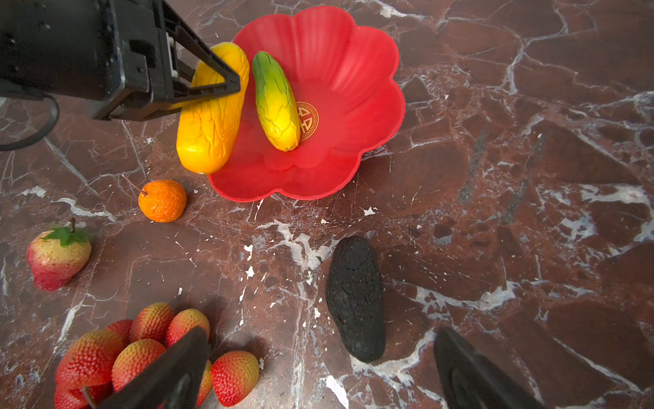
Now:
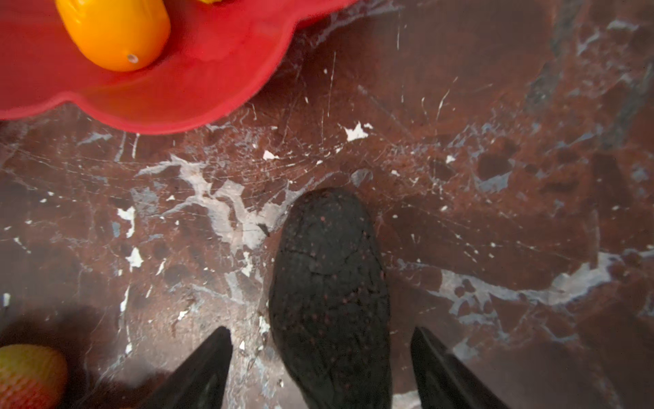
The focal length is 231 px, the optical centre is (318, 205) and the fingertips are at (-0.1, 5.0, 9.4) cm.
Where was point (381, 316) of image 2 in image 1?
[376, 290]
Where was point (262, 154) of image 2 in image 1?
[320, 221]
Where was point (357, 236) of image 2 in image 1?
[366, 255]
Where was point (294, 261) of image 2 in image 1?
[339, 264]
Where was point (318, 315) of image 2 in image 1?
[349, 284]
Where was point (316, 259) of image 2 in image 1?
[349, 263]
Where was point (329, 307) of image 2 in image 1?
[354, 282]
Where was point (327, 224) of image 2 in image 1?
[353, 249]
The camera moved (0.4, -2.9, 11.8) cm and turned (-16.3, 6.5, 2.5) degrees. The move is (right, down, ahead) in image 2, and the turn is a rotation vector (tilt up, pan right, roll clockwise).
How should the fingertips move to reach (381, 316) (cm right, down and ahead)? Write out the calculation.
Match in image 1: (376, 290)
Lens distortion: small
Corrected for the turn = (376, 290) rotated by (16.3, -6.5, -2.5) degrees = (348, 218)
Parallax in y = 218 − 316 = -98 px
Pixels from centre = 218 − 205 = 13 px
Depth = (focal length × move down − pixels from centre × move ahead) / parallax = (231 × (-2.9) − 13 × 11.8) / (-98) = (-669.9 − 153.4) / (-98) = -823.3 / (-98) = 8.4 cm
Right of the camera ≈ 2.3 cm
Down from the camera ≈ 3.8 cm
Offset = (right, down, depth) − fingertips = (2.3, 3.8, 8.4) − (-0.1, 5.0, 9.4) = (2.4, -1.2, -1.0) cm
Is that point where the fingertips would close? maybe
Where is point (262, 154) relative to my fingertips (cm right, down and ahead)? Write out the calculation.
Match in image 1: (320, 221)
Lens distortion: small
Corrected for the turn = (320, 221) rotated by (16.3, -6.5, -2.5) degrees = (293, 155)
Parallax in x = 293 − 262 = 31 px
Pixels from centre = 293 − 318 = -25 px
Depth = (focal length × move right − pixels from centre × move ahead) / parallax = (231 × 0.4 − (-25) × 11.8) / 31 = (92.4 − (-295)) / 31 = 387.4 / 31 = 12.5 cm
Right of the camera ≈ -3.0 cm
Down from the camera ≈ -2.5 cm
Offset = (right, down, depth) − fingertips = (-3.0, -2.5, 12.5) − (-0.1, 5.0, 9.4) = (-2.9, -7.5, 3.1) cm
Is that point where the fingertips would close? no
